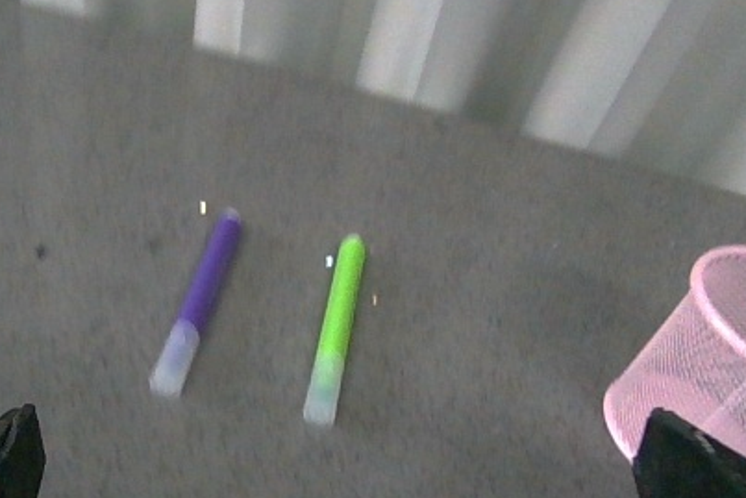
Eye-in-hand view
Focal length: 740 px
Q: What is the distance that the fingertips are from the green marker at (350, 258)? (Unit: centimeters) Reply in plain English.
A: The green marker at (350, 258) sits 34.4 cm from the gripper's fingertips.
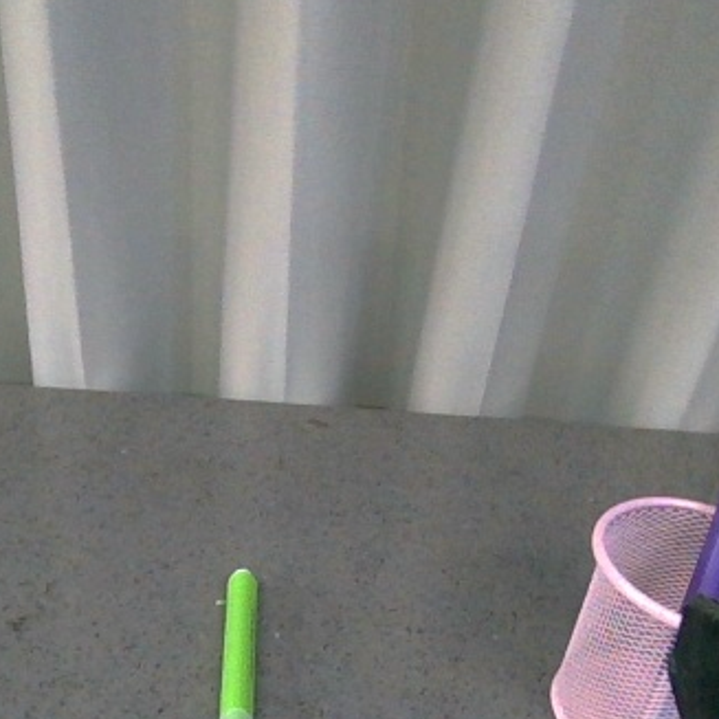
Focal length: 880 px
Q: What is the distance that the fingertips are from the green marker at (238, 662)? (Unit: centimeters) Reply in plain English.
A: The green marker at (238, 662) sits 33.6 cm from the gripper's fingertips.
